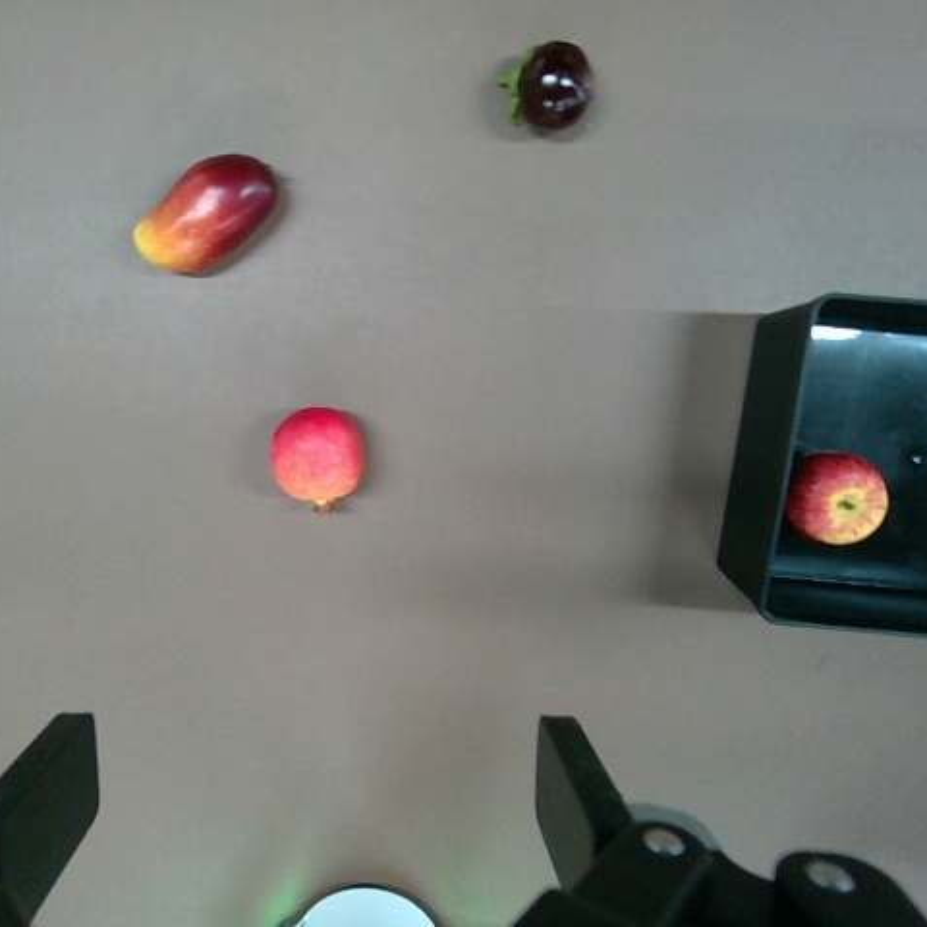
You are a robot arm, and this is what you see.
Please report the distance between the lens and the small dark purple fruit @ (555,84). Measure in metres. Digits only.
0.55
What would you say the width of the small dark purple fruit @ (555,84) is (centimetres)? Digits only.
6
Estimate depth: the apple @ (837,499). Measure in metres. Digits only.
0.57
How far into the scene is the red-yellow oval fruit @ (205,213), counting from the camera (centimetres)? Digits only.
57
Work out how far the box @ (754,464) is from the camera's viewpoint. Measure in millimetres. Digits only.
592
